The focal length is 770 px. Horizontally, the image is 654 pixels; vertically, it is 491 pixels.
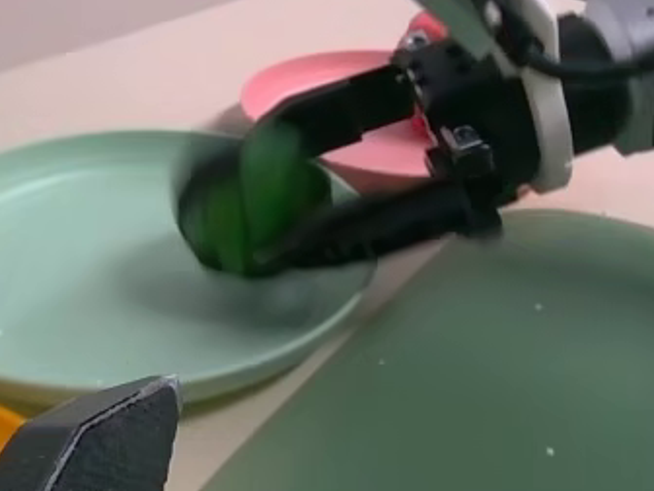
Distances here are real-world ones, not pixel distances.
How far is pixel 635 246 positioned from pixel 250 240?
0.192 meters

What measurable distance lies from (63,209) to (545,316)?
0.733ft

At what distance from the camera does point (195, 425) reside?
256mm

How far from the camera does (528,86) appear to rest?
10.61 inches

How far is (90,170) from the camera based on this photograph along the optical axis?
39.0 centimetres

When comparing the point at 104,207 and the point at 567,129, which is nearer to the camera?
the point at 567,129

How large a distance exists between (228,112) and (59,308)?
21.5cm

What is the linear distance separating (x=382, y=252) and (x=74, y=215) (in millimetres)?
159

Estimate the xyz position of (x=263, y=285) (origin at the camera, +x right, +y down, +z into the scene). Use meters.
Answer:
(-0.026, 0.017, 0.322)

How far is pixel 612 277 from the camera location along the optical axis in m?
0.337

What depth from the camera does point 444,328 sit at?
301 millimetres

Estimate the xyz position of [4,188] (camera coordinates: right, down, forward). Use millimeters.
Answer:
(-147, -25, 366)

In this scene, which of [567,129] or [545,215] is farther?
[545,215]

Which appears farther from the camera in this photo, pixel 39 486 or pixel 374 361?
pixel 374 361

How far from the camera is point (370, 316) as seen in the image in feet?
1.007

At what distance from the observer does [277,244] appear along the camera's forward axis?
0.939 feet

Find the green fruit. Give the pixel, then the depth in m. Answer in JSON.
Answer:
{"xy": [254, 197], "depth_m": 0.282}

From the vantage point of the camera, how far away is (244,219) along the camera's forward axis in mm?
284
